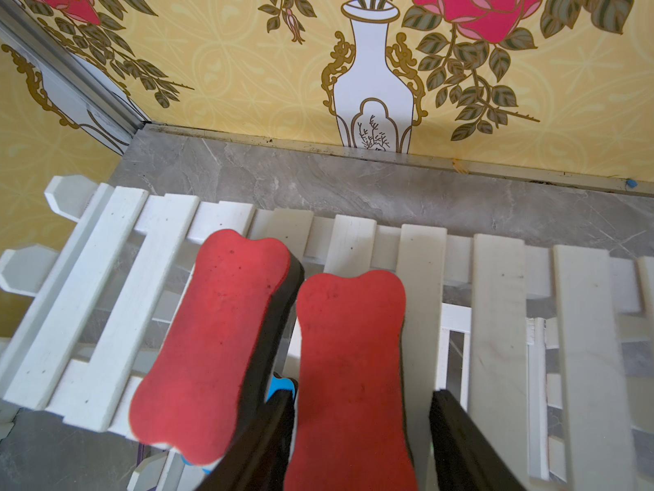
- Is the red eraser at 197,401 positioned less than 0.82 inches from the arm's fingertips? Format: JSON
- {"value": false}
